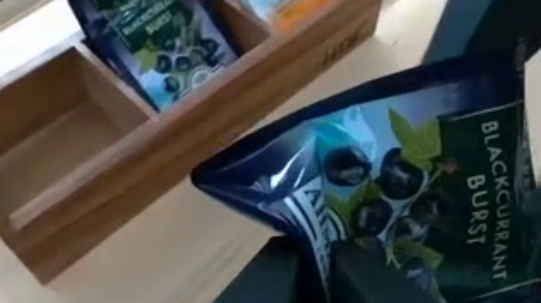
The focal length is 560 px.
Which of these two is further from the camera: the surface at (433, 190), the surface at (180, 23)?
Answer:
the surface at (180, 23)
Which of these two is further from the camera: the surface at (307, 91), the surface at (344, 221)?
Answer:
the surface at (307, 91)
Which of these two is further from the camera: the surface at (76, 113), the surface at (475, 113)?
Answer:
the surface at (76, 113)
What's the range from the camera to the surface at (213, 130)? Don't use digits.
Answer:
twenty-nine centimetres
